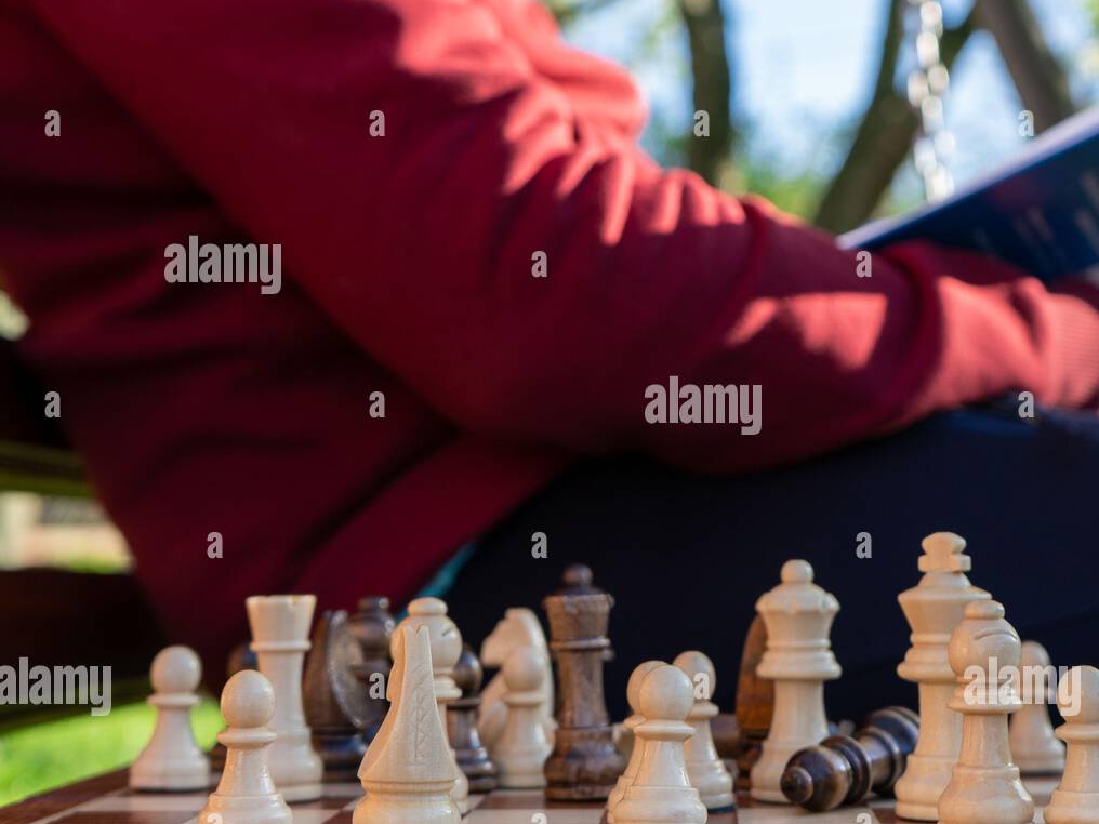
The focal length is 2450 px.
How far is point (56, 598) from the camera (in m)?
1.112
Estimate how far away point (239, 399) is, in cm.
95.5
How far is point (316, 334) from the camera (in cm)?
95.1
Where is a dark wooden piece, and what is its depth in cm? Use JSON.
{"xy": [580, 692], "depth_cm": 82.2}
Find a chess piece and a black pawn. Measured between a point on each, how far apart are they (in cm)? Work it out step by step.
Chess piece: pixel (934, 670), depth ≈ 78.0 cm
Black pawn: pixel (469, 725), depth ≈ 84.3 cm
Gap across the image ≈ 15.5 cm
Depth gap = 84.3 − 78.0 = 6.3 cm
Total distance = √(gap across the image² + depth gap²) = √(15.5² + 6.3²) = 16.7 cm
